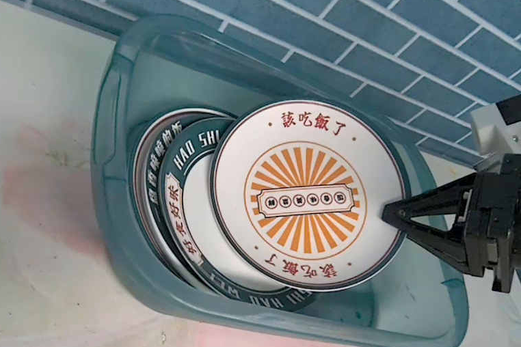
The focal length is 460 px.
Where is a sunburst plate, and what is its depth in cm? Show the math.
Location: (304, 205)
Edge pixels: (310, 100), (310, 289)
Span in the image = 289 - 100 = 189 px
Actual span ~ 15.5 cm
Distance = focal length * actual span / span in the image = 460 * 15.5 / 189 = 37.7 cm
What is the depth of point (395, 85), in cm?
62.0
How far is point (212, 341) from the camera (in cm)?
37.9
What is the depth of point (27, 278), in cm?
32.2
